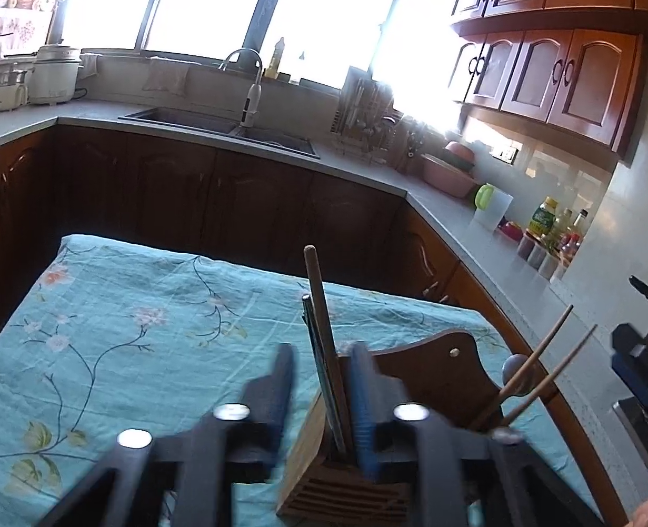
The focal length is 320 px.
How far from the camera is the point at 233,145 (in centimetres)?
103.7

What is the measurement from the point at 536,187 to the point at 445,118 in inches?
32.02

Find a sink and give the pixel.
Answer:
[229, 126]

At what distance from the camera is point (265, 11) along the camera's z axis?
1.345 m

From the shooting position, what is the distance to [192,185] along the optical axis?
108.9 centimetres

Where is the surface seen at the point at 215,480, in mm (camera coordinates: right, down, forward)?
(-22, 44, 53)

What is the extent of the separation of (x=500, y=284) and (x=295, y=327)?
518 mm

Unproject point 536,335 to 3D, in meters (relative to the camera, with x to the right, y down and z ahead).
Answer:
(0.411, 0.137, 0.519)

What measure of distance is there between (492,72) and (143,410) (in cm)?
162.6

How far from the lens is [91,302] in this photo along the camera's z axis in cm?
32.5

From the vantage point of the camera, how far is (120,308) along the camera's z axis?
34.0 centimetres

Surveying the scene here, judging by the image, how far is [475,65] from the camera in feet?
4.092

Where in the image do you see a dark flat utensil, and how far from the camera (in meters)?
(321, 324), 0.124 meters

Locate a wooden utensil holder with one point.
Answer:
(350, 482)

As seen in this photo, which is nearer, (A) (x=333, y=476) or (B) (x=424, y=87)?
(A) (x=333, y=476)

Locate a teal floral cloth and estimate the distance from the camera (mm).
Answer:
(124,345), 298 mm

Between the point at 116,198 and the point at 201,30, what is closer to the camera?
the point at 116,198

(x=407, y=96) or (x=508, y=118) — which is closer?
(x=508, y=118)

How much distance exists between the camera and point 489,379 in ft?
0.664

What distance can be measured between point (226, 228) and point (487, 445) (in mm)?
1216

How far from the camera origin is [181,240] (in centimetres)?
119.2
